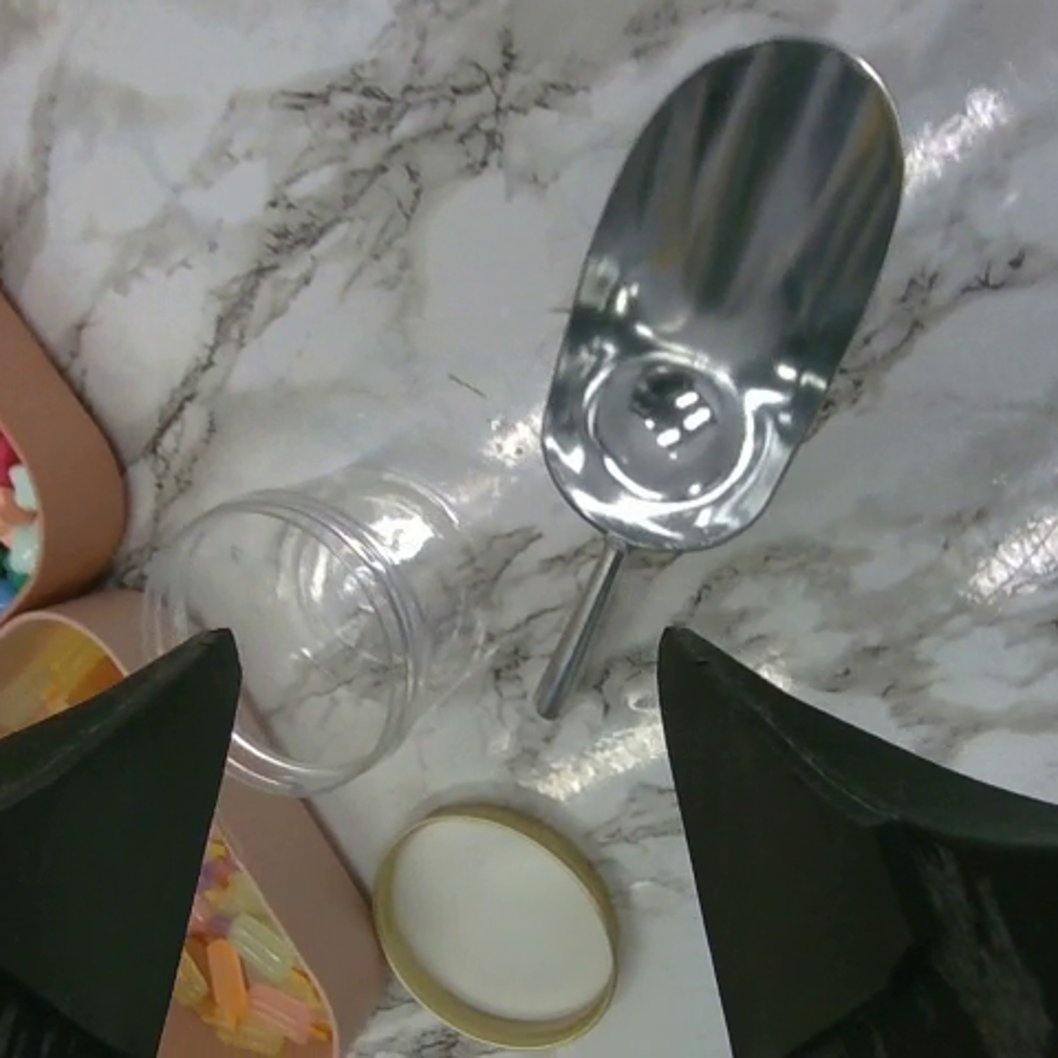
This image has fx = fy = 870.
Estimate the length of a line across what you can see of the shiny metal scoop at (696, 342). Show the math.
Physical size ≈ 17.6 cm
Opposite edges: (538, 703), (827, 46)
Apparent size = sqrt((827 - 538)^2 + (703 - 46)^2) = 718 px
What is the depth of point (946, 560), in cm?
22.1
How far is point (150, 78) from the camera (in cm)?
27.9
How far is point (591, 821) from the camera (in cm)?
27.4
